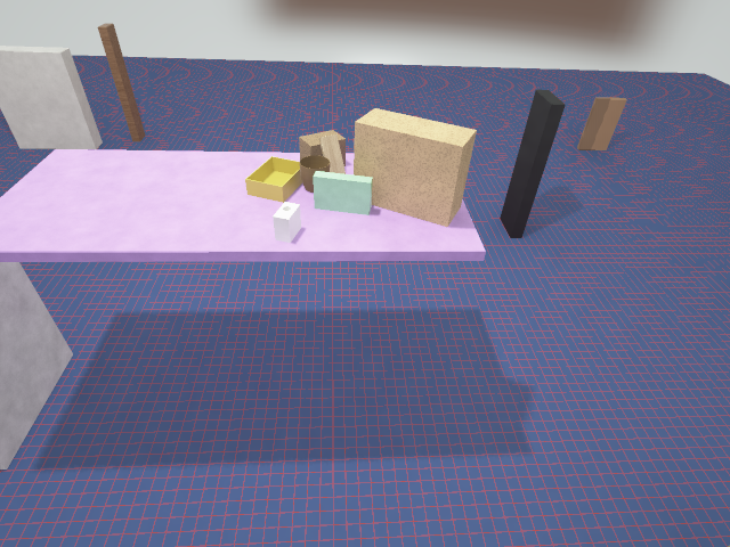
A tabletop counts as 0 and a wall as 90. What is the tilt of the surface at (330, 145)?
62 degrees

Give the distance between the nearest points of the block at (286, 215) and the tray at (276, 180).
10.2 cm

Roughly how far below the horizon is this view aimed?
40 degrees

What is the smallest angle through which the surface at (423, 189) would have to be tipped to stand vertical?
0 degrees

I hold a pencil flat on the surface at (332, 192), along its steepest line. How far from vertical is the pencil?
0 degrees

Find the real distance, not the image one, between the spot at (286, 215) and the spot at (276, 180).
28.4 cm

